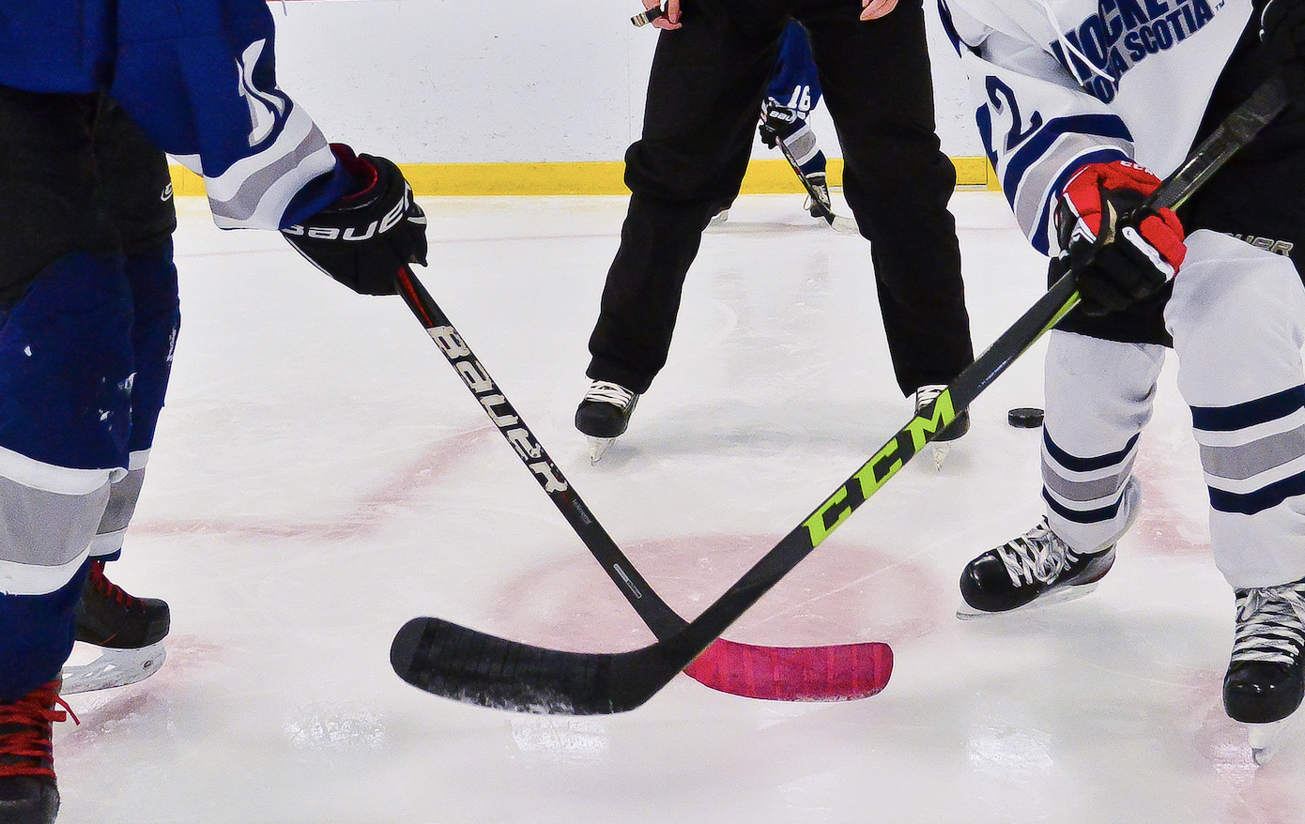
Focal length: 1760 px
- pixel <63, 267> depth estimate: 1.9 m.
- measured depth of the black stick blade seen at <529, 670>: 2.1 m.
- pixel <133, 7>–the red and black hockey glove seen at <1116, 236> distance: 1.1 m.
- range to the black skate boot seen at <1030, 573>: 2.4 m.
- the pink stick blade seen at <793, 672> depth: 2.1 m.
- estimated 3D distance, the pink stick blade seen at <793, 672> to the black stick blade seen at <529, 670>: 0.3 m.
